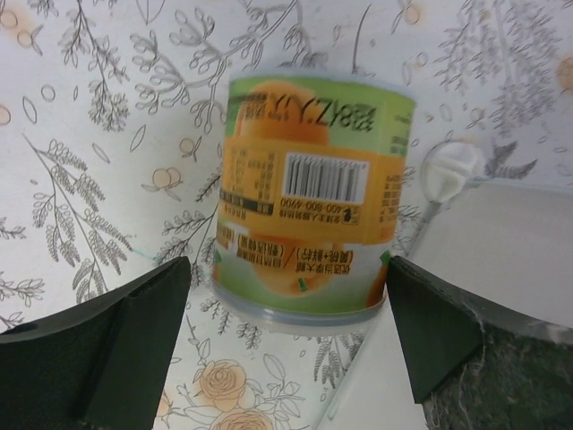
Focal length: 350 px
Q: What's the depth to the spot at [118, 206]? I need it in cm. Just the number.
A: 17.1
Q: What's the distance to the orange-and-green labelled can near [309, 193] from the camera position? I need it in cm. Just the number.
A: 11.2
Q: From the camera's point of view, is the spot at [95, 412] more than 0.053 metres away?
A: yes
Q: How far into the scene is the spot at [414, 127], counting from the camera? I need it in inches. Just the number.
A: 7.5
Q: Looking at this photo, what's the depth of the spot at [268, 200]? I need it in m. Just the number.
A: 0.115
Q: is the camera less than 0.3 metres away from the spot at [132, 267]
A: yes
